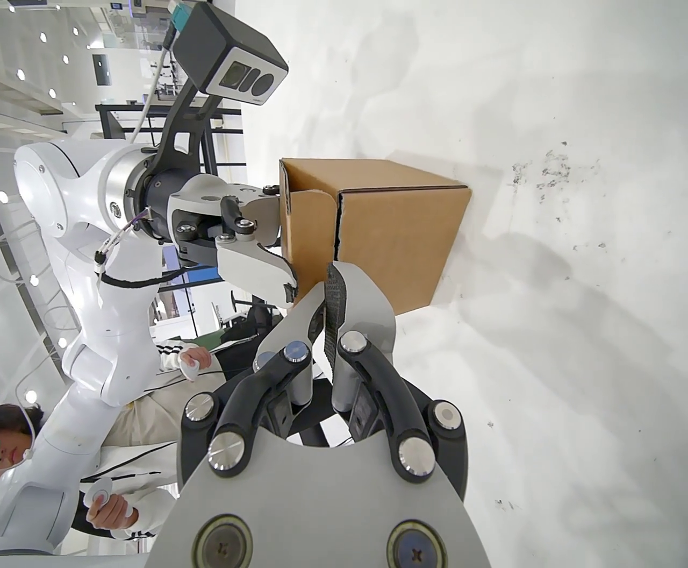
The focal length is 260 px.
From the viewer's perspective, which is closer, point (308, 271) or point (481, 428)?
point (308, 271)

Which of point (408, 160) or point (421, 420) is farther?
point (408, 160)

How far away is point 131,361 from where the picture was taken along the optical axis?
34.6 centimetres

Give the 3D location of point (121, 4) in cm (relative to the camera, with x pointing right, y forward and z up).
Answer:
(-260.6, 290.8, 346.2)

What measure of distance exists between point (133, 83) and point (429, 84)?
5.586 metres

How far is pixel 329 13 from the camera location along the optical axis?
0.211m

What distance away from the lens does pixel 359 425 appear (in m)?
0.079

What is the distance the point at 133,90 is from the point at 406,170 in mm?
5581

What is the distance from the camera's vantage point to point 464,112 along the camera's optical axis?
0.129m

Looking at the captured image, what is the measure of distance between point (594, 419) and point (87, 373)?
19.26 inches

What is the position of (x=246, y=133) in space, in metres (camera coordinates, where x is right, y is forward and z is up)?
(-0.174, 0.536, 0.299)

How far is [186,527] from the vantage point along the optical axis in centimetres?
4.6

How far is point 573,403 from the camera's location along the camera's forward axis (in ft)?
0.349

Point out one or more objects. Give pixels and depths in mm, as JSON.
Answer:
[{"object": "carton", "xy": [386, 237], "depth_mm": 124}]

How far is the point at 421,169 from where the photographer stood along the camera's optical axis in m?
0.162

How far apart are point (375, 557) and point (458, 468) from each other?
1.07 inches

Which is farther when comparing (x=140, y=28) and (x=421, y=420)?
(x=140, y=28)

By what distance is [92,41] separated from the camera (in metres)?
3.476
